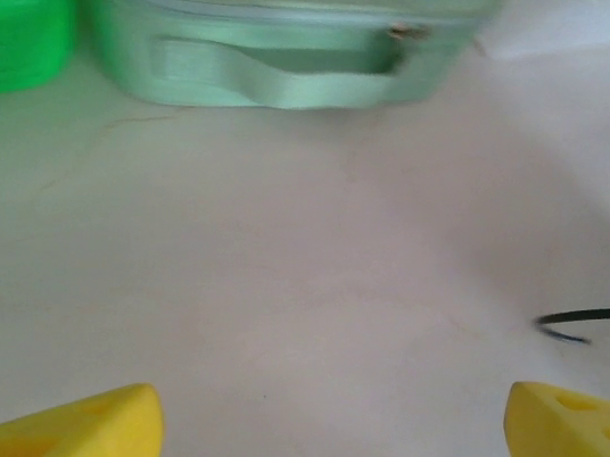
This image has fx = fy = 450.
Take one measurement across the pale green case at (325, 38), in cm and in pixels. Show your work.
Real size: about 22.9 cm
Opposite edges: (98, 38), (470, 38)
Size in the image = 470 - 98 = 372 px
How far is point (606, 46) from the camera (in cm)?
45.4
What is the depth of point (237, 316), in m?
0.254
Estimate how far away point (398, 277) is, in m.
0.292
